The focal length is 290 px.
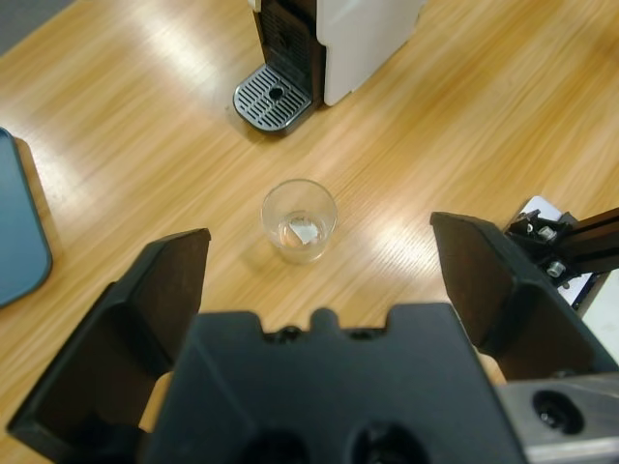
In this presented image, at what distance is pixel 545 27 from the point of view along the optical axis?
0.426 m

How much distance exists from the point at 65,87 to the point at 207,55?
198 mm

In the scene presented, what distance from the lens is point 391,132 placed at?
37.9 cm

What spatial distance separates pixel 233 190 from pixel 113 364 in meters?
0.307

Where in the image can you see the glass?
(300, 220)

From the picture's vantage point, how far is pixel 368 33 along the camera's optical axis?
1.044ft

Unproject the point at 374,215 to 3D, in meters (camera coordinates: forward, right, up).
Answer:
(0.354, 0.073, 0.044)

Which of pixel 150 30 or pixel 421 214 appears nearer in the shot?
pixel 421 214

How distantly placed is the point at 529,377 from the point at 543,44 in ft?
1.847

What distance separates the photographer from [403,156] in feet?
1.221

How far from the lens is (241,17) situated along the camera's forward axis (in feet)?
1.350

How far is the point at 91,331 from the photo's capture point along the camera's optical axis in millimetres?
66

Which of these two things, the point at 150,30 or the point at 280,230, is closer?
the point at 280,230

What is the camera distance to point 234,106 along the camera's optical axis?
1.172ft

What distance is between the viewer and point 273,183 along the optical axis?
36.0 cm

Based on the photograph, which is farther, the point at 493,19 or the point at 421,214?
the point at 493,19

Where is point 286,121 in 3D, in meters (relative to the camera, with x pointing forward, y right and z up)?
(0.350, -0.036, 0.158)

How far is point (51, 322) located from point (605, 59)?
84.0 cm
